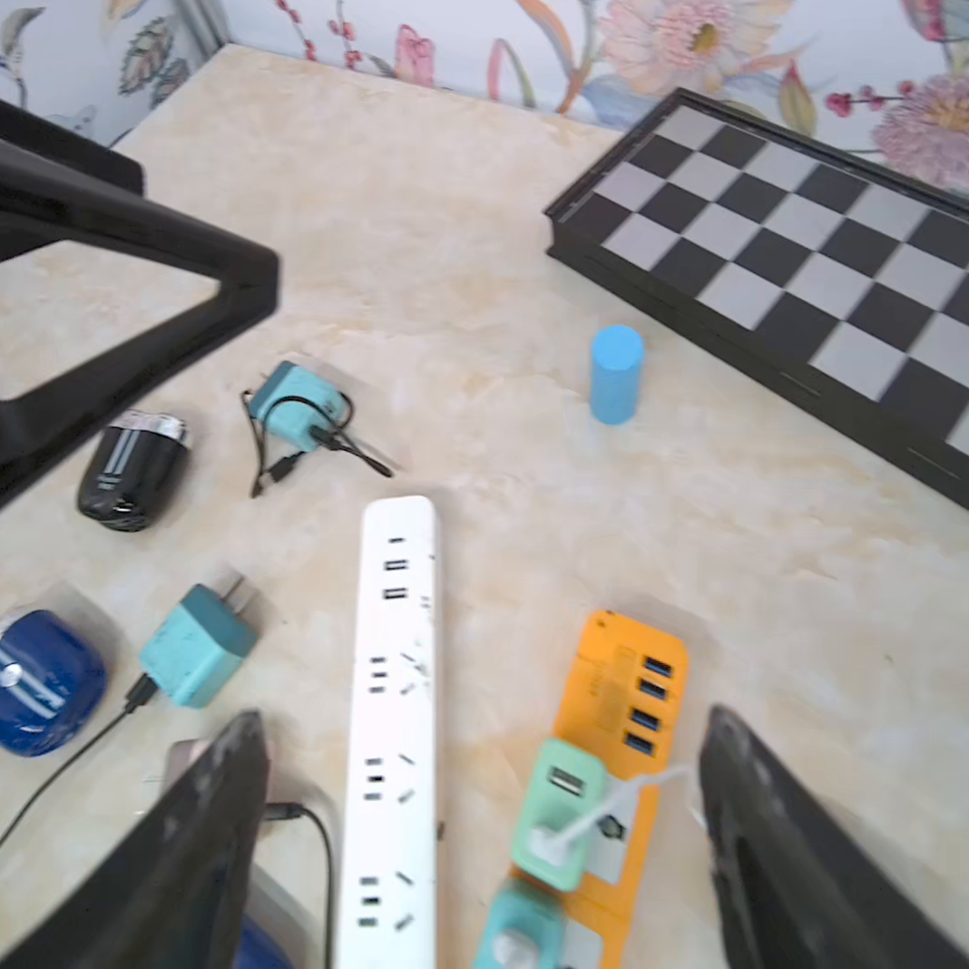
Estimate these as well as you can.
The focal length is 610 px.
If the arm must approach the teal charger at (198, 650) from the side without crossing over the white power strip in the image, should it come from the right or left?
left
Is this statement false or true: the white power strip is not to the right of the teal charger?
false
